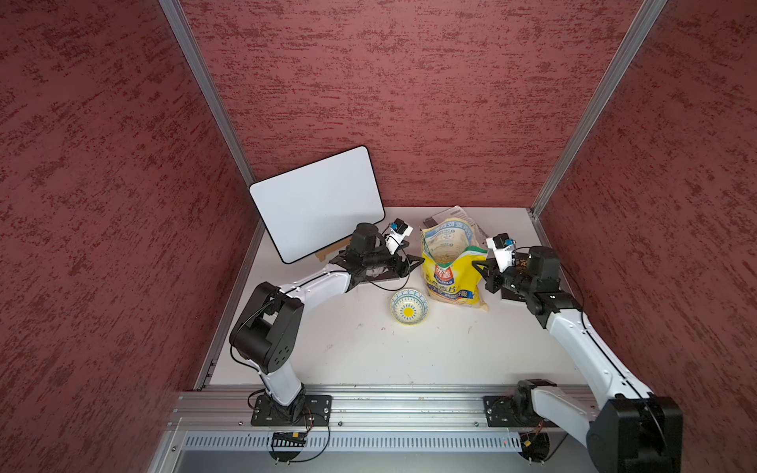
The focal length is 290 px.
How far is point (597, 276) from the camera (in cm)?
91.5
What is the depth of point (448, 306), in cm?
93.4
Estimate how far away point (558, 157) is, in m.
1.070
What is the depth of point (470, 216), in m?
1.195
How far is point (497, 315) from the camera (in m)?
0.955
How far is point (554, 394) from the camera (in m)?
0.601
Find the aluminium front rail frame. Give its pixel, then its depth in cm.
(499, 420), 73.5 cm
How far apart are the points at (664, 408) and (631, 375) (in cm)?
5.3
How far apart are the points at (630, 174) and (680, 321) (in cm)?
39.2
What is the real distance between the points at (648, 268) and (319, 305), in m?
0.830
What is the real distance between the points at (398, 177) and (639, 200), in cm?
75.0
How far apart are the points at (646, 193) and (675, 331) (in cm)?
34.4
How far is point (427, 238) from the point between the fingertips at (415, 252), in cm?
5.5
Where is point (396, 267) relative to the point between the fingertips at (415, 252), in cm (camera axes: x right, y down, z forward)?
-5.9, 3.5, -8.1
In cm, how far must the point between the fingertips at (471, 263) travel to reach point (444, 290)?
11.6
